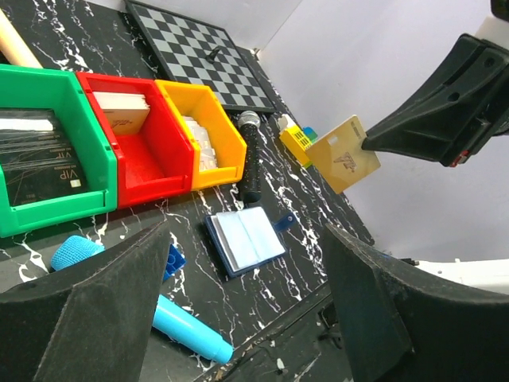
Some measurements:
Check whether the red bin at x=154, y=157 sits less than 20 cm away from the jaw tips.
(A) No
(B) Yes
=> A
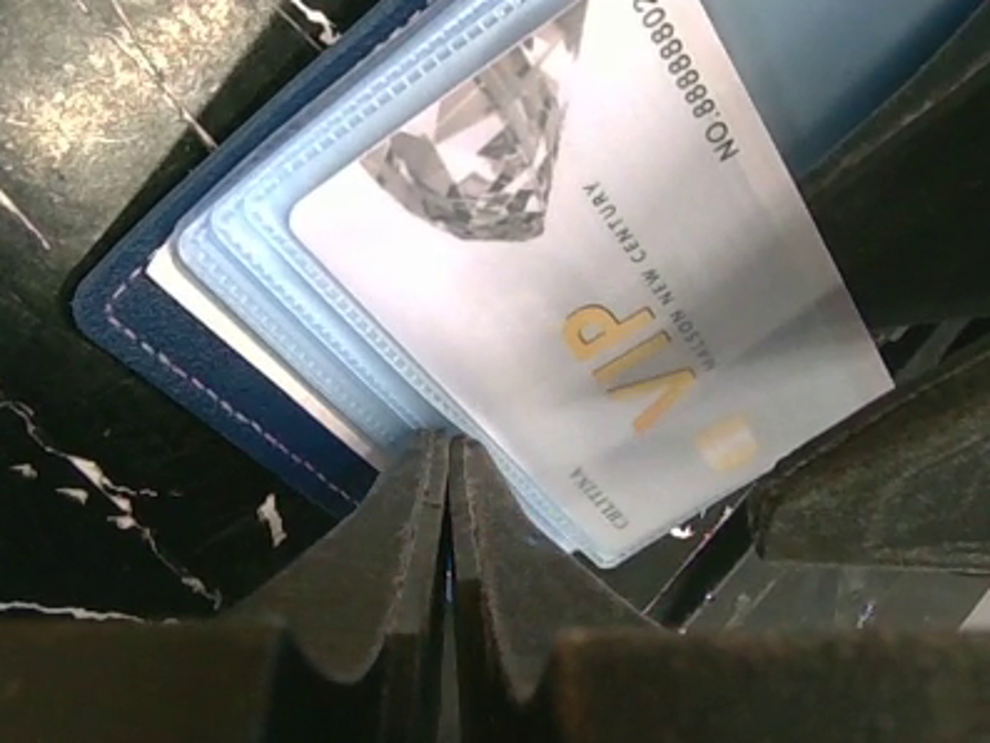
Check whether the thin pale card sits less than 2 cm away from the jaw tips.
(A) No
(B) Yes
=> A
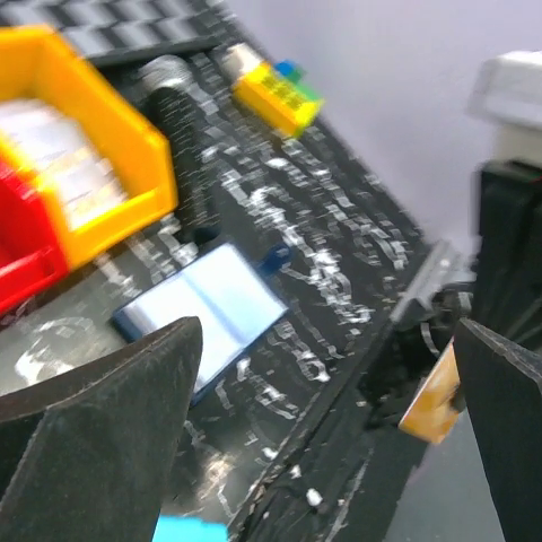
Check whether the yellow bin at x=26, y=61 sits less than 90 cm away from the jaw tips.
(A) No
(B) Yes
=> B
